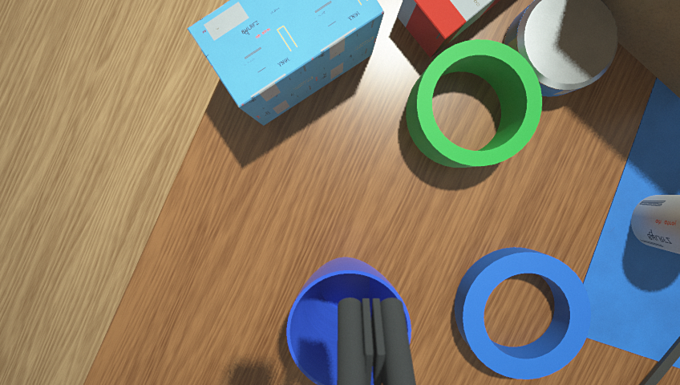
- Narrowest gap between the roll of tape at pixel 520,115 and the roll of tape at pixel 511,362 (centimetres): 8.1 cm
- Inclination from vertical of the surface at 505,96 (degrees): 0°
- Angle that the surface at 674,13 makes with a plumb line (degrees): 0°
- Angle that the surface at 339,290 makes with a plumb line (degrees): 90°
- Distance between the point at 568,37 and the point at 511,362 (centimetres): 28.1 cm
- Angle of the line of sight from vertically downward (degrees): 2°
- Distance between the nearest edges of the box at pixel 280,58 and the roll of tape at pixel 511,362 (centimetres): 21.2 cm
